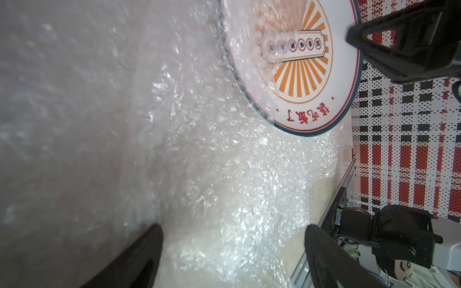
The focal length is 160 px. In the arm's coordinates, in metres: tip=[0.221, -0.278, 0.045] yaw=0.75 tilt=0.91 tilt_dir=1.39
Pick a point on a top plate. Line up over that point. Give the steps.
Top plate: at (295, 62)
Where the gripper would land: (204, 219)
Offset right in the image ≈ 0.101 m
Offset up in the image ≈ 0.131 m
Image right, in the arm's axes = (cos(yaw), sin(yaw)) = (cos(0.75), sin(0.75)) = (0.732, 0.682)
Image up, in the arm's axes = (-sin(yaw), cos(yaw)) = (-0.682, 0.732)
Move = offset right * image right + offset up * image up = 0.101 * (0.732, 0.682) + 0.131 * (-0.682, 0.732) = (-0.015, 0.165) m
Target = tip + move = (0.221, -0.278) + (-0.015, 0.165) = (0.206, -0.113) m
Length of the move = sqrt((-0.015)^2 + 0.165^2) = 0.166 m
Lined up already (within 0.02 m)? 0.166 >= 0.02, so no
